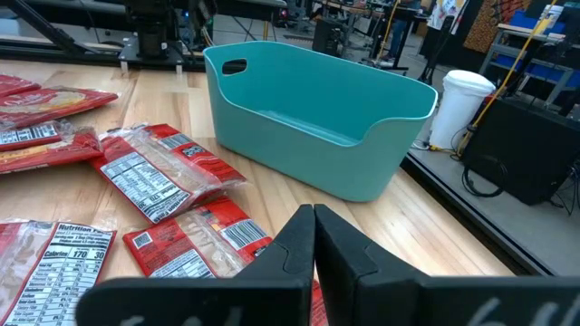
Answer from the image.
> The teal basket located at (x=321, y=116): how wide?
~24.2 centimetres
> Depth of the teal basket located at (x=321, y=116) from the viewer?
~48.8 centimetres
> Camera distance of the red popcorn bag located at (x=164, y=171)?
~29.6 centimetres
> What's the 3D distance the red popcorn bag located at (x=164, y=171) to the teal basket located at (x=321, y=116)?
~27.7 centimetres
